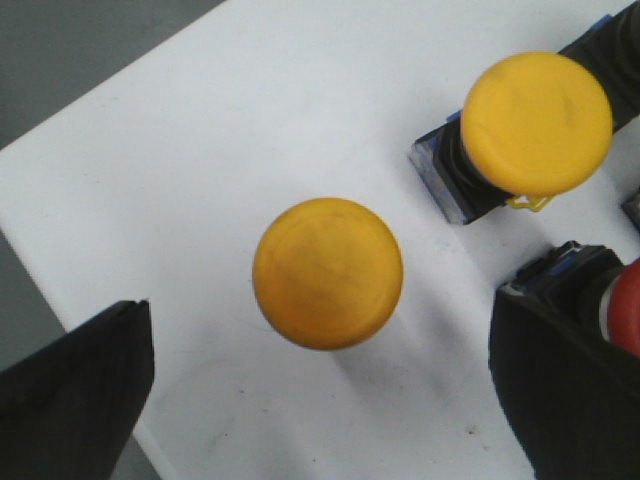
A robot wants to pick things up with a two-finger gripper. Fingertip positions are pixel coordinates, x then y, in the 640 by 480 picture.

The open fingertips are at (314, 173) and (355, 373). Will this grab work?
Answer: Yes

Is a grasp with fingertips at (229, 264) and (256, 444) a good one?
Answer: No

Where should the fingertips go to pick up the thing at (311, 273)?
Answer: [[323, 376], [330, 174]]

